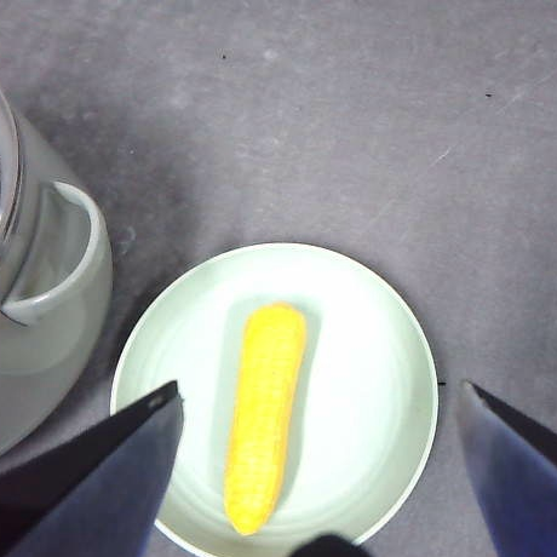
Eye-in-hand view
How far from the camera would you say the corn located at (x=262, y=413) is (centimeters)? approximately 31.8 centimeters
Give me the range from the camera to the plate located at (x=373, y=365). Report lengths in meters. approximately 0.363 meters
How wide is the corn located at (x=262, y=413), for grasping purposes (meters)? approximately 0.035 meters
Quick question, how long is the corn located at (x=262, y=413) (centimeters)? approximately 13.6 centimeters
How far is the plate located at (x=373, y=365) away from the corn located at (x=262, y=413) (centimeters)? approximately 8.5 centimeters
